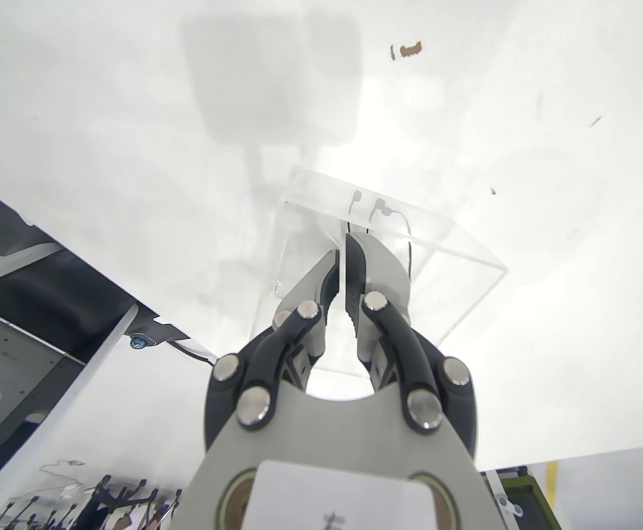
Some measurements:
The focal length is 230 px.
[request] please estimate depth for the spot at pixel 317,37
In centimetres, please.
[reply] That's 8.7 centimetres.
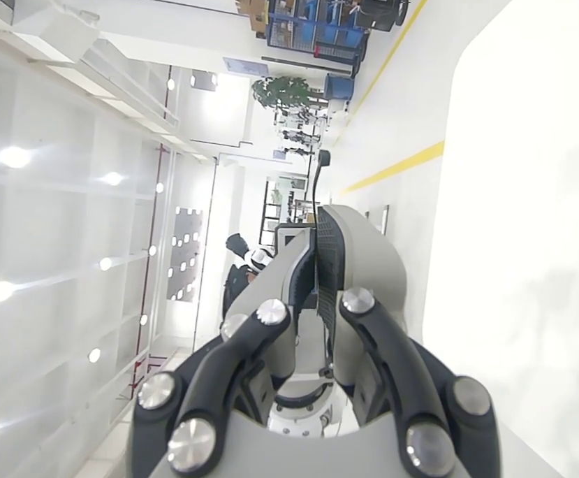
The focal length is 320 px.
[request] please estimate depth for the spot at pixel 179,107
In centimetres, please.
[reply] That's 793.2 centimetres.
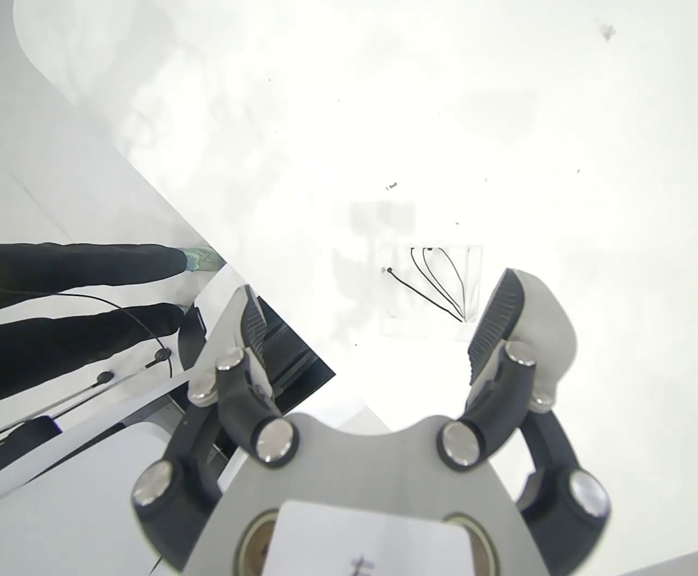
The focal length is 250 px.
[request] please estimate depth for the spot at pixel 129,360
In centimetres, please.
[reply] That's 130.4 centimetres.
